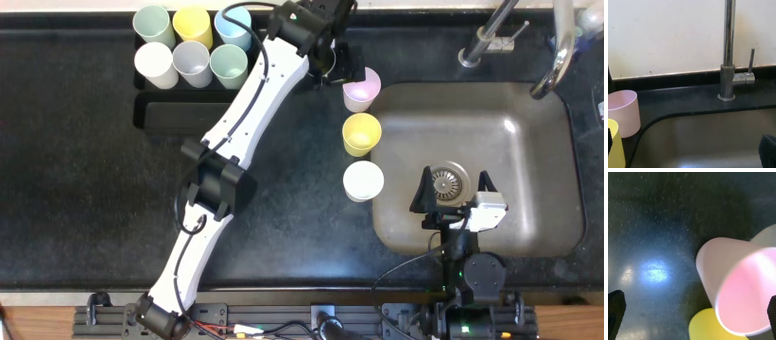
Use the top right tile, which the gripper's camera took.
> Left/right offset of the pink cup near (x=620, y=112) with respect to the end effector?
Around 0.13 metres left.
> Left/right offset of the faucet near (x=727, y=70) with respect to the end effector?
Around 0.10 metres right.
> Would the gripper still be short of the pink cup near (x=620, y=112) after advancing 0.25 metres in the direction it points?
No.
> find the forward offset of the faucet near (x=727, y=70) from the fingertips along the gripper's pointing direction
0.29 metres from the fingertips.
